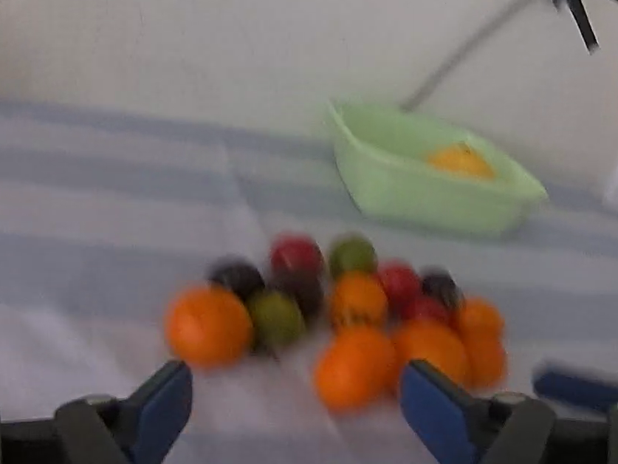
- Of left or right, which half of the picture lacks the orange at (208, 324)?
[A] right
[B] left
- A
- If the yellow fruit at (458, 158) tows the orange at (208, 324) behind it, which way is the pair heading in the image, left or right?
[A] right
[B] left
- A
- Could the gripper sweep through the whole right half of the photo and hit the part of the striped cloth at (3, 254)?
[A] yes
[B] no
- B
- Assuming the orange at (208, 324) and the yellow fruit at (458, 158) were identical in real size, which would cover more pixels, the orange at (208, 324) or the yellow fruit at (458, 158)?
[A] the orange
[B] the yellow fruit
- A
